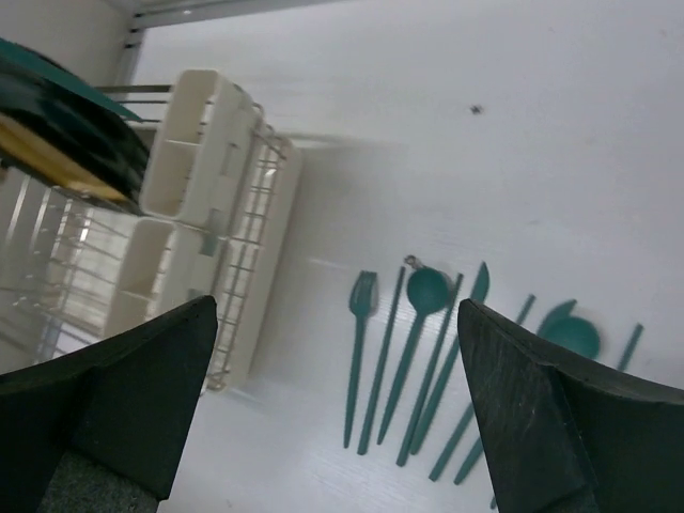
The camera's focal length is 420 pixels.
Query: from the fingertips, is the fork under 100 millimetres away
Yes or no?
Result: no
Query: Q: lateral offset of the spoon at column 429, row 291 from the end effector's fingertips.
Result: My estimate is 78 millimetres to the right.
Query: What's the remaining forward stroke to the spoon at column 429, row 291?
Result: About 148 millimetres.
